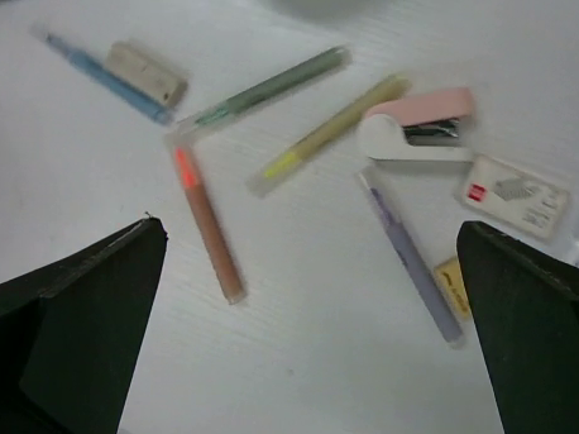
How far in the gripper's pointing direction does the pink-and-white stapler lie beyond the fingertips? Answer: 11.6 centimeters
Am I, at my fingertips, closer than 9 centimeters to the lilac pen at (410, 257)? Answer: no
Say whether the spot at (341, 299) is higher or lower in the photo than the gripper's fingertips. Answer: lower
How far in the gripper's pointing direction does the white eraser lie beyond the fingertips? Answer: 8.4 centimeters
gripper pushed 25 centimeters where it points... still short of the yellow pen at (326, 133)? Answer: no
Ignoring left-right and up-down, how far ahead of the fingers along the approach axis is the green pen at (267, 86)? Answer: 15.6 centimeters
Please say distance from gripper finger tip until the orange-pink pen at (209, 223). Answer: 18.6 centimeters
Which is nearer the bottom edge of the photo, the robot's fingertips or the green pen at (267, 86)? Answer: the robot's fingertips
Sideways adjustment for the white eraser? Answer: 11.5 centimeters to the right
